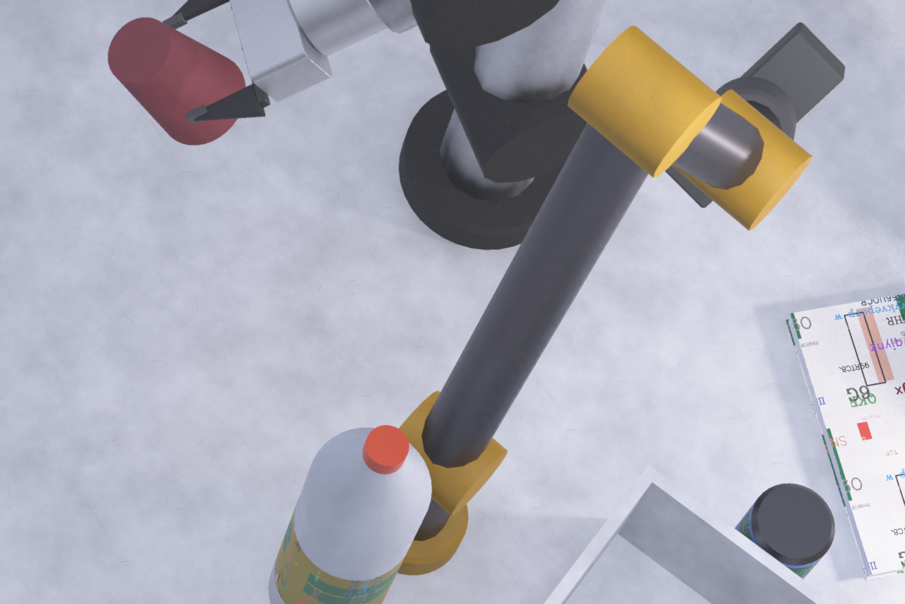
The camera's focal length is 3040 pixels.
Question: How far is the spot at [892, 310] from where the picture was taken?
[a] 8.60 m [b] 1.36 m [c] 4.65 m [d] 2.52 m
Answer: d

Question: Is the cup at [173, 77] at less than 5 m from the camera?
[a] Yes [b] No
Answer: a

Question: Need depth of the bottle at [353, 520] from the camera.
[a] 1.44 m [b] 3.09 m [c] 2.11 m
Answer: c

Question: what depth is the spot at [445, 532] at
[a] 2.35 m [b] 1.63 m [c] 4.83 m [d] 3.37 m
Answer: a

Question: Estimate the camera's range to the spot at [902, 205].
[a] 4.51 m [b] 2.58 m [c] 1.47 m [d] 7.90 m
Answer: b

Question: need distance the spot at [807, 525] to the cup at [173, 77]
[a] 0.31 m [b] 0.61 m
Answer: b

